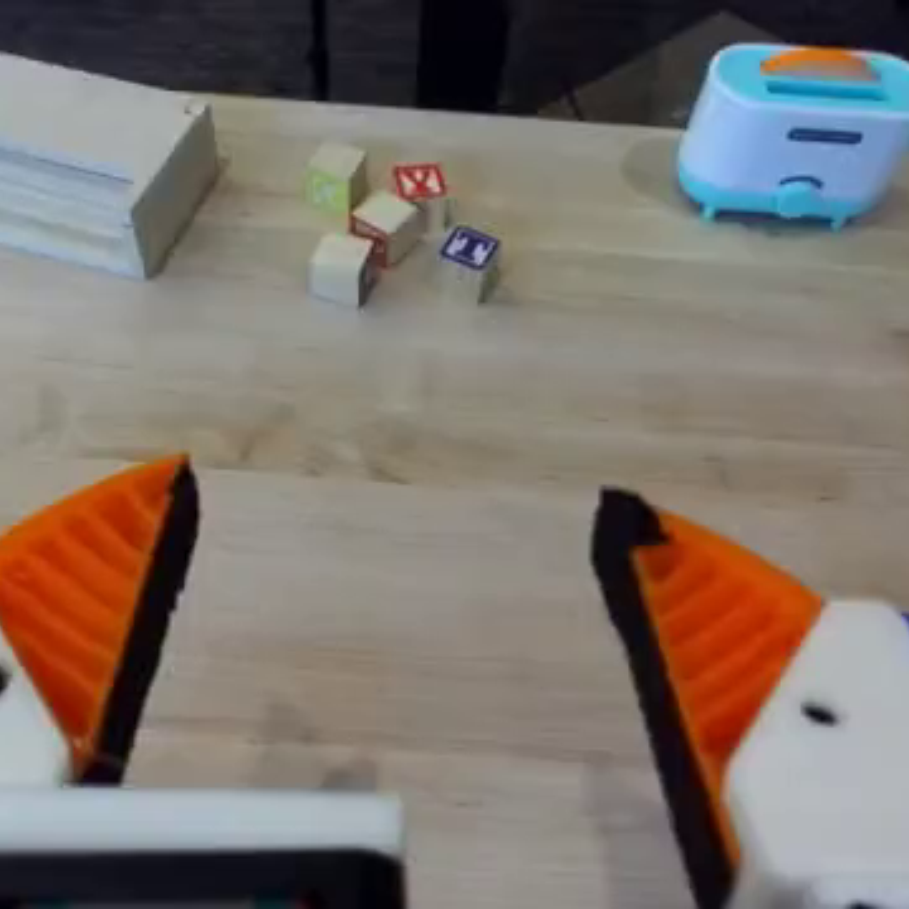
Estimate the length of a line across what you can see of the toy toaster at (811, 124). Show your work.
Actual size ≈ 9.7 cm
Endpoints: (806, 216), (816, 50)
Size in pixels = sqrt((816 - 806)^2 + (216 - 50)^2) = 166 px
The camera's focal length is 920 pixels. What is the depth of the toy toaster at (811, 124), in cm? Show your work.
Distance from the camera = focal length * actual size / size in pixels = 920 * 9.7 / 166 = 53.8 cm
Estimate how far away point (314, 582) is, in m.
0.450
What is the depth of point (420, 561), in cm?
45.9
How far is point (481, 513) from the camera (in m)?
0.476
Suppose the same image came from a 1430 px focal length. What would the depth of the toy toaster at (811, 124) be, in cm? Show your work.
Distance from the camera = focal length * actual size / size in pixels = 1430 * 9.7 / 166 = 83.6 cm
